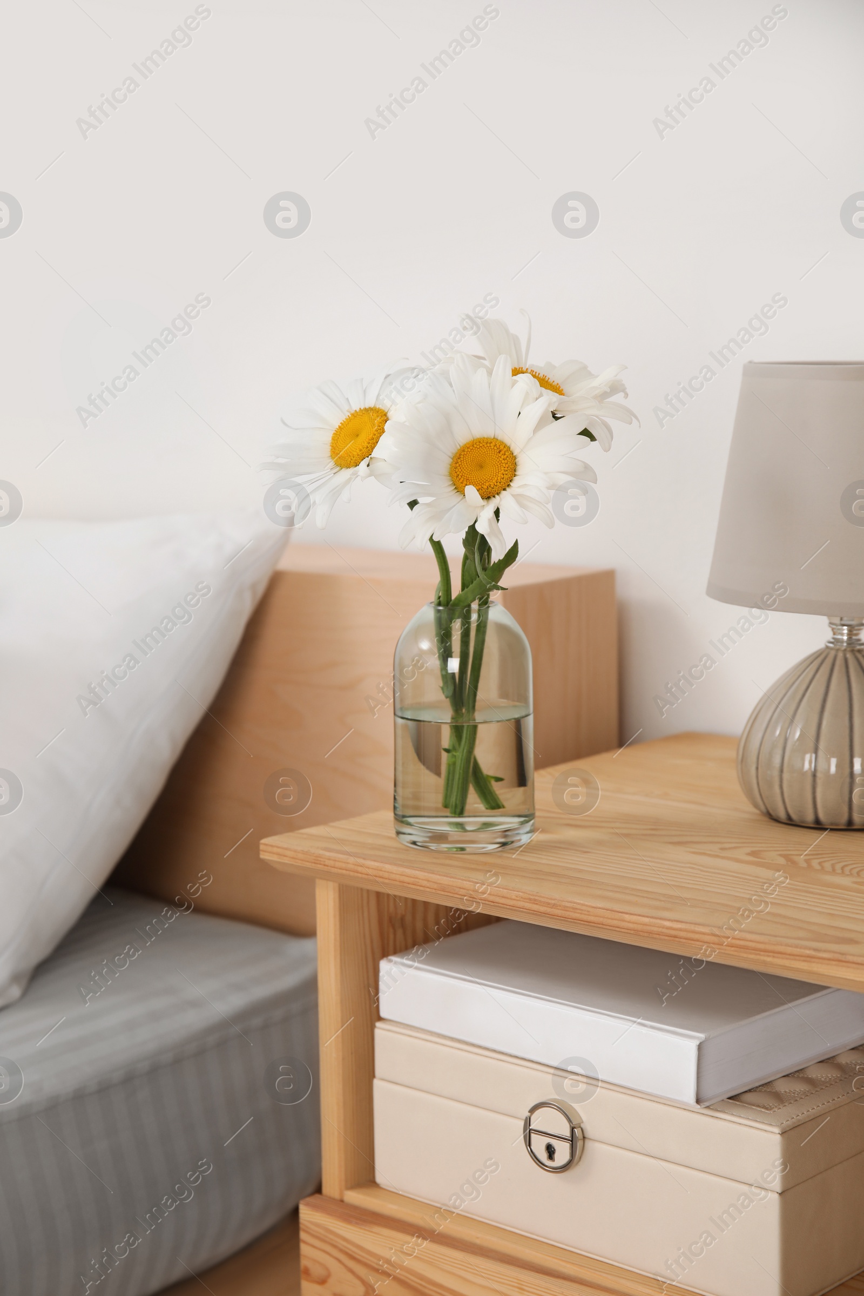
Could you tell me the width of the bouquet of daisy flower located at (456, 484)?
Best guess: 16.6 centimeters.

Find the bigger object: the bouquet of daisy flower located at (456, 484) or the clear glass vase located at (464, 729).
That would be the bouquet of daisy flower.

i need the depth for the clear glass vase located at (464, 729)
The depth is 101.6 centimeters.

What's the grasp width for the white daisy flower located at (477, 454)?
About 9.8 centimeters across.

